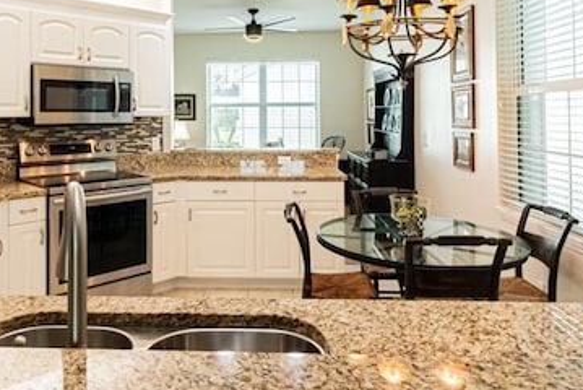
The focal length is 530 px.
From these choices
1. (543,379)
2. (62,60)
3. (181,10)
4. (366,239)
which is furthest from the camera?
(181,10)

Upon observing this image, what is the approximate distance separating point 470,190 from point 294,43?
4985 millimetres

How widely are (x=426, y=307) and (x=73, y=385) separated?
73cm

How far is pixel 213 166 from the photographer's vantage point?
15.2 feet

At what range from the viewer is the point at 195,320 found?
3.81 feet

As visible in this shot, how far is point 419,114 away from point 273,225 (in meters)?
2.35

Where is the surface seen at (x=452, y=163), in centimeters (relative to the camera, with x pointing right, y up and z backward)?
(130, 28, -461)

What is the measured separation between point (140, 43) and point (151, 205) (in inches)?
51.8

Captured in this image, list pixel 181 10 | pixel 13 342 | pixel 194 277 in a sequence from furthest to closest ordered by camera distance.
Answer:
pixel 181 10 → pixel 194 277 → pixel 13 342

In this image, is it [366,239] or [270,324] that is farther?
[366,239]

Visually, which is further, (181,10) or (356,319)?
(181,10)

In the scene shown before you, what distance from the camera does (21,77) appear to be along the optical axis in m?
3.33

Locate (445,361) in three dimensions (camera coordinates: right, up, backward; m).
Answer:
(0.24, -0.26, -0.93)

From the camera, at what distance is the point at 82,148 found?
3.94m

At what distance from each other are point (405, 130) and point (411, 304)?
16.3 ft

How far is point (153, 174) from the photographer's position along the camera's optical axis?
4279 millimetres

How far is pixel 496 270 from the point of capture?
7.06 ft

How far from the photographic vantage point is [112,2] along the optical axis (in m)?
4.10

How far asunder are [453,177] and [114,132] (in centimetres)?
283

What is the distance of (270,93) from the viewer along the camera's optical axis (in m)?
8.63

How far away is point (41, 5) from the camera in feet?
11.1

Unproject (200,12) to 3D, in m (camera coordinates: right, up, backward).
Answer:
(-1.14, 2.30, -6.39)
